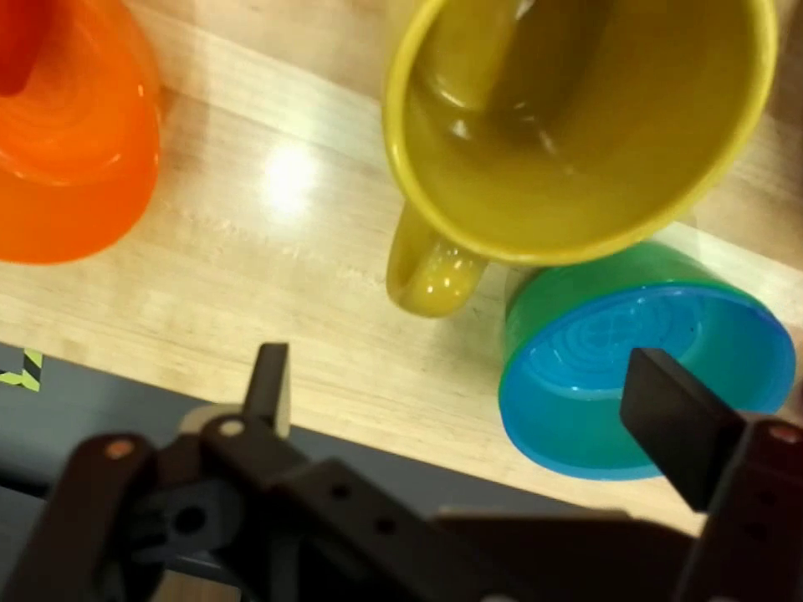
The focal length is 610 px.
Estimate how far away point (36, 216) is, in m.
0.251
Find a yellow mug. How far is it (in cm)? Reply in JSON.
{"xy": [574, 105], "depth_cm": 22.3}
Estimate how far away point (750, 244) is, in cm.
28.3
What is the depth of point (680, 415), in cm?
13.5
